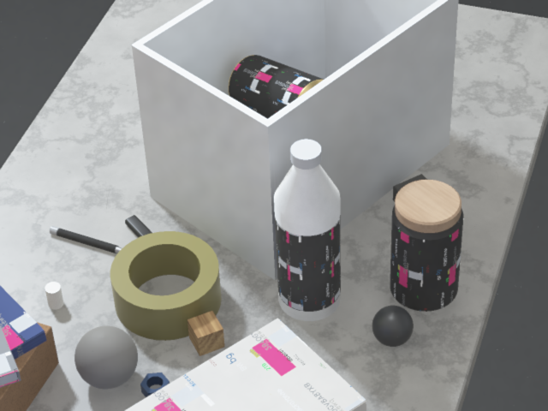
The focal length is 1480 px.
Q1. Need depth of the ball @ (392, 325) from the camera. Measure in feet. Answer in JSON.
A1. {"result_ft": 5}

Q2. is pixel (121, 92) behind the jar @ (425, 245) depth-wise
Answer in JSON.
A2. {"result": true}

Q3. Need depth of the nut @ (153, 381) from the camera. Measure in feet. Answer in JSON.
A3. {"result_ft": 5}

